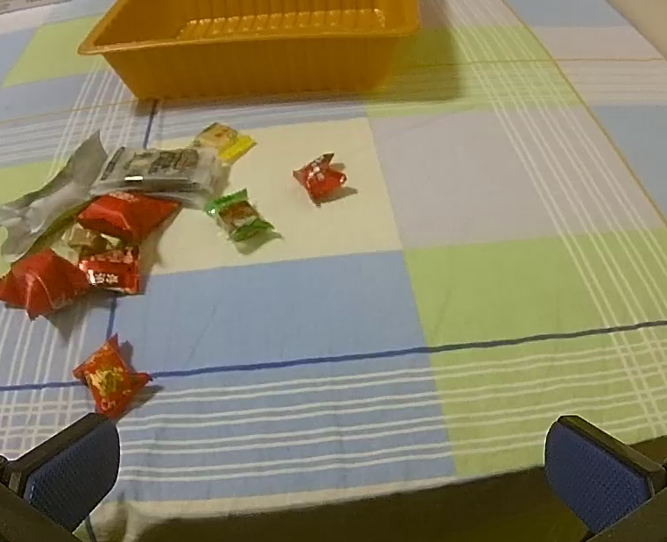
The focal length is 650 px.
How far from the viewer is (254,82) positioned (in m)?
0.506

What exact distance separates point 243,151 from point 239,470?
9.71 inches

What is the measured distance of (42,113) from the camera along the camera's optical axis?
53.6 cm

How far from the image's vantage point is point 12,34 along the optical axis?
67.5cm

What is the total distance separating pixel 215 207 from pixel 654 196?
0.287m

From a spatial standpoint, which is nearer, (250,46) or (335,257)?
(335,257)

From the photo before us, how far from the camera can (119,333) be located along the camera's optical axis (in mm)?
351

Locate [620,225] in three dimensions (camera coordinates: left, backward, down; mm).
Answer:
(-179, -382, -28)

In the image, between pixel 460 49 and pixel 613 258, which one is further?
pixel 460 49

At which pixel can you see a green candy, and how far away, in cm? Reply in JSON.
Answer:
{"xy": [243, 220], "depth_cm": 39.1}

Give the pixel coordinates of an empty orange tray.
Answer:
(124, 43)

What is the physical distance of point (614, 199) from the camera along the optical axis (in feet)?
1.310

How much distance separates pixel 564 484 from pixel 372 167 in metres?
0.344

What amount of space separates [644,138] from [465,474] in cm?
30.6

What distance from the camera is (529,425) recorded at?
0.959 ft

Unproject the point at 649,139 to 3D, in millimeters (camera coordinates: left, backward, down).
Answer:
(-235, -443, -97)

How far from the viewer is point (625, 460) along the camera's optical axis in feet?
0.315

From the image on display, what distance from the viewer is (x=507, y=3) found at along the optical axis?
0.620 m
